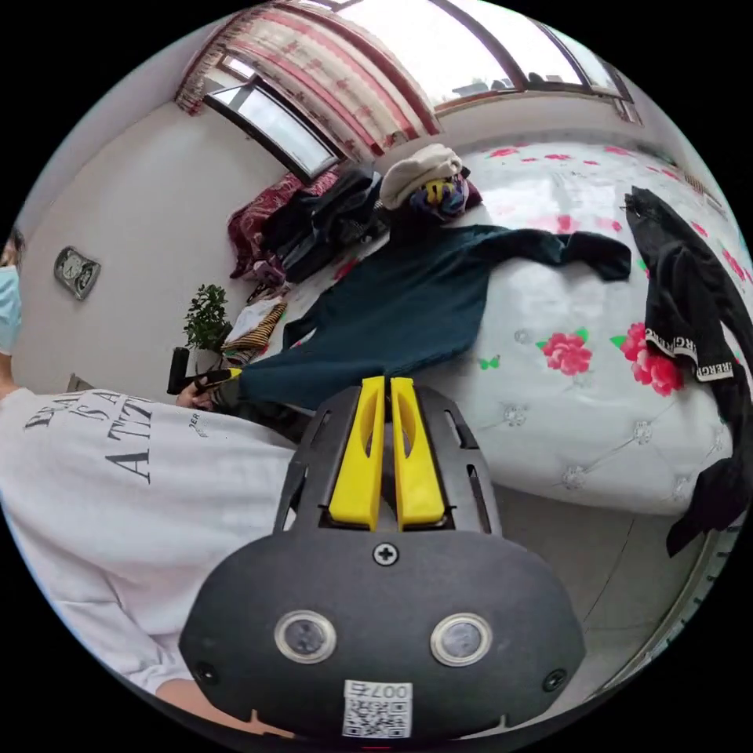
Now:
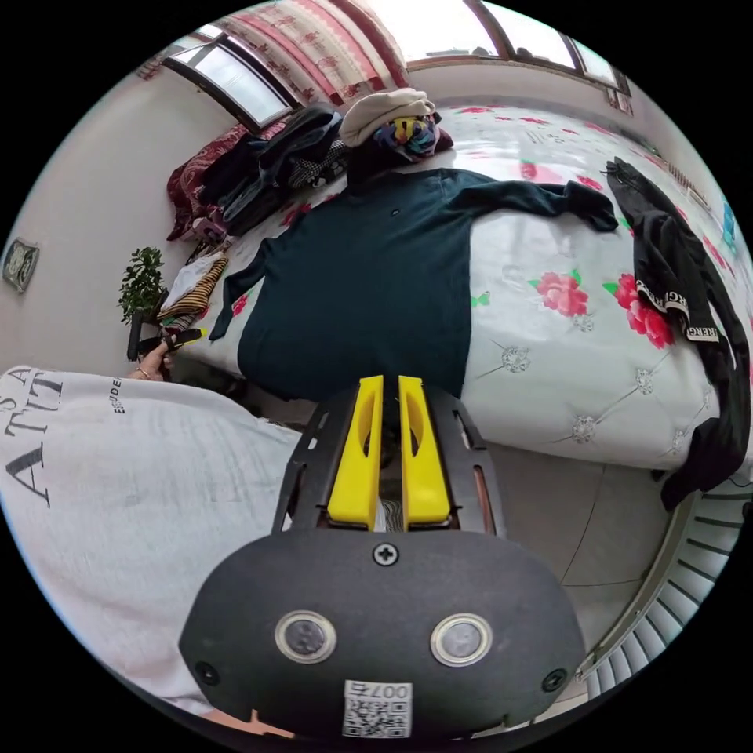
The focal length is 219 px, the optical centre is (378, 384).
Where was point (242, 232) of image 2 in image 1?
[299, 280]
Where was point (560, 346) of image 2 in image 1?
[558, 401]
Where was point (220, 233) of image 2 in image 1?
[279, 277]
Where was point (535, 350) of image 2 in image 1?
[533, 406]
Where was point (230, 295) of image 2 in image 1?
[289, 340]
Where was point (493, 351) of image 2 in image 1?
[496, 408]
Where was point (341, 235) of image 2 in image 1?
[382, 296]
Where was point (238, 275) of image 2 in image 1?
[296, 323]
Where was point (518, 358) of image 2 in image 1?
[516, 414]
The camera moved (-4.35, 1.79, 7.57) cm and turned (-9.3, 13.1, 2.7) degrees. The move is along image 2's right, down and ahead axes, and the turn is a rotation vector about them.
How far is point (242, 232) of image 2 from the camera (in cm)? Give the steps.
Match in image 1: (299, 280)
Lens distortion: too large to triangulate
Estimated depth ~ 85.0 cm
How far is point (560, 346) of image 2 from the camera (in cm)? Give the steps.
Match in image 1: (558, 401)
Lens distortion: too large to triangulate
Estimated depth ~ 22.3 cm
